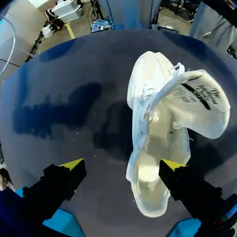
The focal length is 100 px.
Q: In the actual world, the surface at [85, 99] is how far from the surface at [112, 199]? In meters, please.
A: 0.274
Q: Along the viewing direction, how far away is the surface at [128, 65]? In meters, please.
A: 0.220
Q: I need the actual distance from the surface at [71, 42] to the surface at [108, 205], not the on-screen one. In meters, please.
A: 0.516
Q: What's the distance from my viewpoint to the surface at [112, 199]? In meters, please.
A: 0.224
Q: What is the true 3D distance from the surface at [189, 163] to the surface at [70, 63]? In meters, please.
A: 0.412
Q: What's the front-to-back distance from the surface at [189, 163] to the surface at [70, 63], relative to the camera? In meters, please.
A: 0.050
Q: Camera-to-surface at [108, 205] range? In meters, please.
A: 0.226
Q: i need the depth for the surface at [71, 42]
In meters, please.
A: 0.248
